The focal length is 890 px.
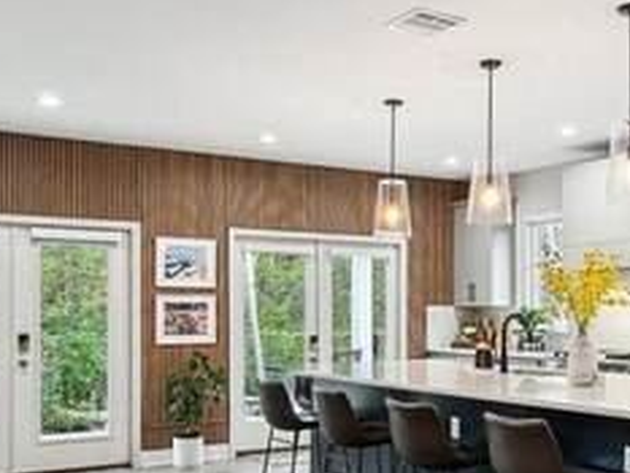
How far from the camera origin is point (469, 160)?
7.98m

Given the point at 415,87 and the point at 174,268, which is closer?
the point at 415,87

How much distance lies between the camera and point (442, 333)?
9041 millimetres

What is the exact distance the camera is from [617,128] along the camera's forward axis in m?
4.01

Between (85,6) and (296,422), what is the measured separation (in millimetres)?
2594

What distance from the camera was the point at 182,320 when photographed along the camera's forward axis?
25.3 feet

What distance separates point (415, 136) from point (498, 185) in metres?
2.37

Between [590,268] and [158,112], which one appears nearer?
[590,268]

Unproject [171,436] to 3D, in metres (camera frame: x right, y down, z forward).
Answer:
(-1.19, 1.70, 7.55)

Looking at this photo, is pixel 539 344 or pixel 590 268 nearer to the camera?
pixel 590 268

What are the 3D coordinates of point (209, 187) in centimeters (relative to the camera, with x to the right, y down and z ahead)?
(-90, -41, 793)

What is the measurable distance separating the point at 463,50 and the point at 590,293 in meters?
1.44

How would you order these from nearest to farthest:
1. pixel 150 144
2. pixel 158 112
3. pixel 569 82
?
pixel 569 82 → pixel 158 112 → pixel 150 144

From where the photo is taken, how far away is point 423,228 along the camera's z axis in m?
9.07

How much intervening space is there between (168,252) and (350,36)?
142 inches

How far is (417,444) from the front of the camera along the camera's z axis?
13.4 feet

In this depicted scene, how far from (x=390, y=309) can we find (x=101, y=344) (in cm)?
287

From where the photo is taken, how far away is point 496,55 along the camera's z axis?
4818mm

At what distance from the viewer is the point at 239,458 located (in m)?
7.75

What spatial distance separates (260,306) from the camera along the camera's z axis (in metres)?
8.14

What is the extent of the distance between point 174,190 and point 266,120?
1521 mm

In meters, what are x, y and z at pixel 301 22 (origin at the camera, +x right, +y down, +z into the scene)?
(-0.05, -1.02, 4.40)

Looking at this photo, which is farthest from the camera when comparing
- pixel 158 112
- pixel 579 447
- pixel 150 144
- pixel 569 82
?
pixel 150 144
